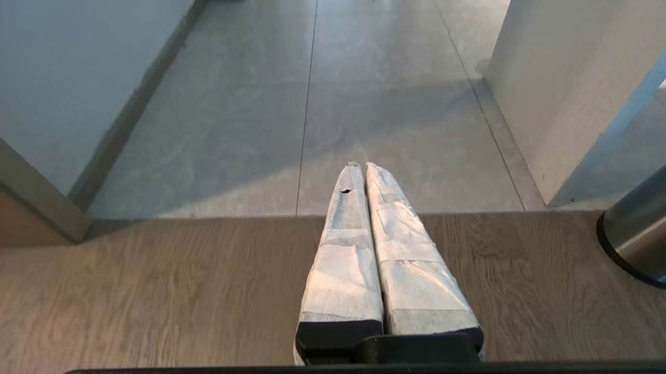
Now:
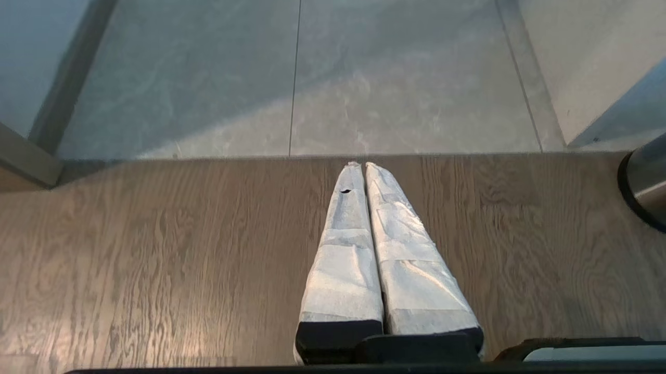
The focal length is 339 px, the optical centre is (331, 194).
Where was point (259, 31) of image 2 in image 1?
[272, 113]
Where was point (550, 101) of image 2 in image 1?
[528, 168]
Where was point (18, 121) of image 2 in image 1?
[61, 182]
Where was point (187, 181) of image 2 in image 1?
[202, 237]
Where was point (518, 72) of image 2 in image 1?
[497, 145]
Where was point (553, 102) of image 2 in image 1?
[531, 169]
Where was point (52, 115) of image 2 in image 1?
[89, 179]
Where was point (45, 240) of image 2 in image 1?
[64, 291]
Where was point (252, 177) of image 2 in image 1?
[261, 234]
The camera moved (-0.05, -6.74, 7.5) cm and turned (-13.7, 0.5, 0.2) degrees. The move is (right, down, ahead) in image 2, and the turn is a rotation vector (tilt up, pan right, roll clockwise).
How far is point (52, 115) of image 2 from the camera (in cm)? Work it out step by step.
Match in image 1: (89, 179)
Lens distortion: small
With the camera's turn undone = (89, 179) rotated by (13.7, -0.5, -0.2) degrees = (74, 96)
Parallax in x = 74 − 52 = 22 px
Pixels from centre = 74 − 331 = -257 px
Depth = (focal length × move right − pixels from centre × move ahead) ÷ parallax = (339 × (-0.05) − (-257) × 7.5) ÷ 22 = (-16.95 − (-1927.5)) ÷ 22 = 1910.55 ÷ 22 = 86.8 cm
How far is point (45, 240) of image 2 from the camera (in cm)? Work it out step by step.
Match in image 1: (64, 291)
Lens distortion: small
With the camera's turn undone = (64, 291) rotated by (13.7, -0.5, -0.2) degrees = (70, 209)
Parallax in y = 209 − 240 = -31 px
Pixels from centre = 209 − 194 = 15 px
Depth = (focal length × move down − pixels from centre × move ahead) ÷ parallax = (339 × (-6.74) − 15 × 7.5) ÷ (-31) = (-2284.86 − 112.5) ÷ (-31) = -2397.36 ÷ (-31) = 77.3 cm
